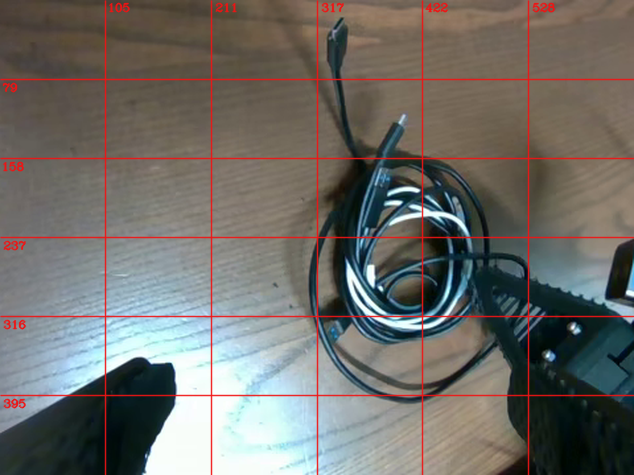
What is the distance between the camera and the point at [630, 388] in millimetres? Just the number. 208
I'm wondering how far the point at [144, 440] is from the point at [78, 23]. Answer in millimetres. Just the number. 215
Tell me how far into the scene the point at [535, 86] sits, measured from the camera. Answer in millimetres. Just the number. 345
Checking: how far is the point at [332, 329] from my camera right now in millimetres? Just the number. 288
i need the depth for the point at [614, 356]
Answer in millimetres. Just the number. 211
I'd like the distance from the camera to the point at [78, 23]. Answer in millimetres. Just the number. 222
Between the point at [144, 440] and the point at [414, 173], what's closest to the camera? point at [144, 440]
